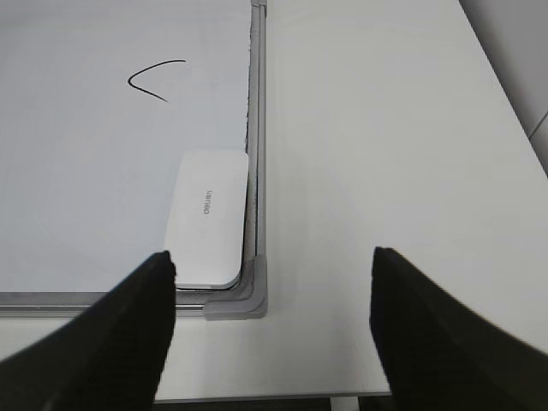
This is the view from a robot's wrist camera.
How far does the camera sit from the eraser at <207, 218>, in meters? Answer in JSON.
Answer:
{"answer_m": 0.352}
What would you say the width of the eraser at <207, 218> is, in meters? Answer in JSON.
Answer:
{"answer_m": 0.062}
